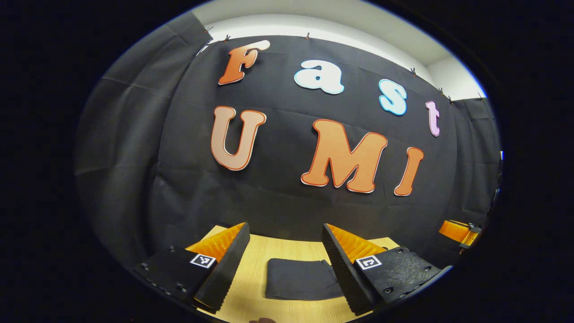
Let me know the depth of point (216,138). Measure in inches. Round it. Write numbers in words.
=> Twenty-five inches.
Looking at this photo, what's the depth of the light wooden table near (262,253), in inches? Round it. Write numbers in words.
=> Twenty-one inches.
How far away from the viewer does point (270,175) sit, in inches? Round it. Write numbers in words.
=> Twenty-five inches.
Tell me how far into the scene point (183,166) sits, measured from the camera. Measure in inches. Round it. Write numbers in words.
=> Twenty-three inches.
Camera distance of point (347,123), in inches? Round it. Write numbers in words.
=> Twenty-three inches.
